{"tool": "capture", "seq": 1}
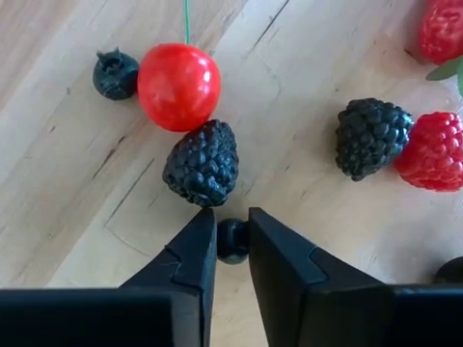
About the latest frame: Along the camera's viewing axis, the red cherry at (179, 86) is 8.8 cm out.
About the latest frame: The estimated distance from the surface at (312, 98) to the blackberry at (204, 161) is 5.0 cm.
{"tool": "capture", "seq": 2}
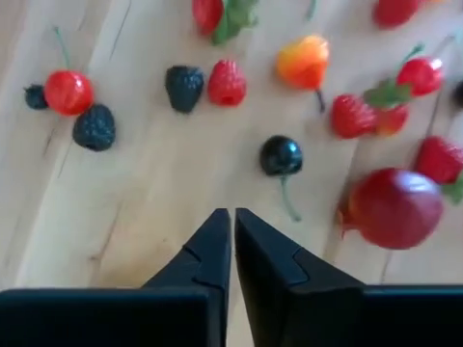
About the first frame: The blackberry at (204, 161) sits 9.1 cm from the camera.
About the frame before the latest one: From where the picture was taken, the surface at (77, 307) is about 3.4 cm away.
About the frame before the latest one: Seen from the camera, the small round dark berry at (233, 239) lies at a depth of 10.7 cm.
